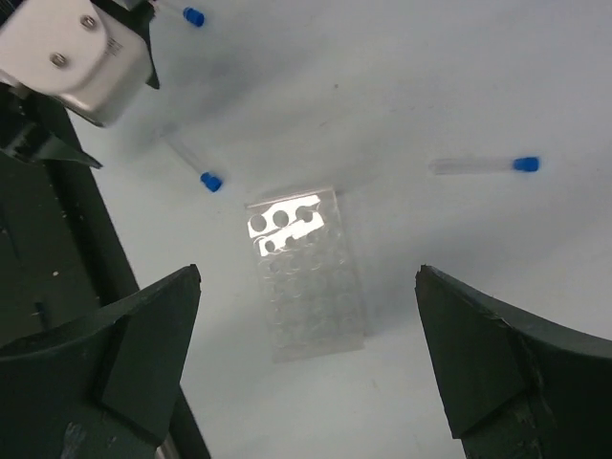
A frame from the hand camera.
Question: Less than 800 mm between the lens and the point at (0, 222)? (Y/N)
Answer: Y

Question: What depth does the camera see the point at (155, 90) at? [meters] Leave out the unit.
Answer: 0.360

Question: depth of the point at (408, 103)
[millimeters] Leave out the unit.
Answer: 331

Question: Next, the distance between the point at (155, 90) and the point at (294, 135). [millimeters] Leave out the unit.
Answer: 145

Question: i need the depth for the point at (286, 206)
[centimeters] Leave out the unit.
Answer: 33.9

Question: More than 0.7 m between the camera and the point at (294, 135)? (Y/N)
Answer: N

